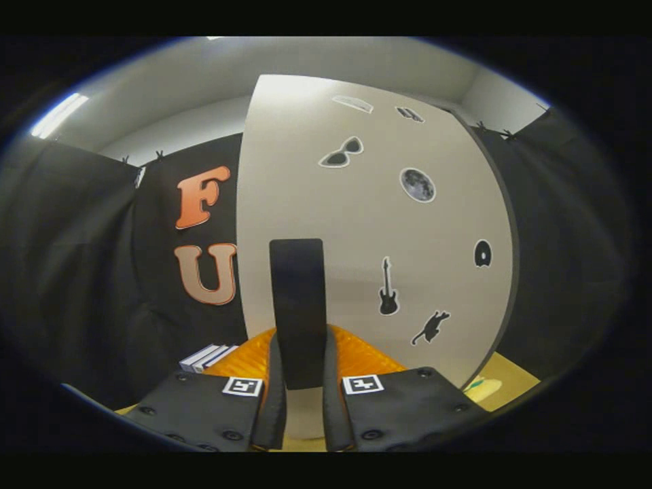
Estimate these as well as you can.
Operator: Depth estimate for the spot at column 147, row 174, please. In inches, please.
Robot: I'd say 32.6 inches.
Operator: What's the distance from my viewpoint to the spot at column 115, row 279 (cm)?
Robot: It's about 67.6 centimeters away.
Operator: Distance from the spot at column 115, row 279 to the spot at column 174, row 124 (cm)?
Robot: approx 144.9 centimeters
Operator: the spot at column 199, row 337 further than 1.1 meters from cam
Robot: No
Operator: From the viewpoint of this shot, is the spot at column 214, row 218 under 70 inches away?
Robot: Yes
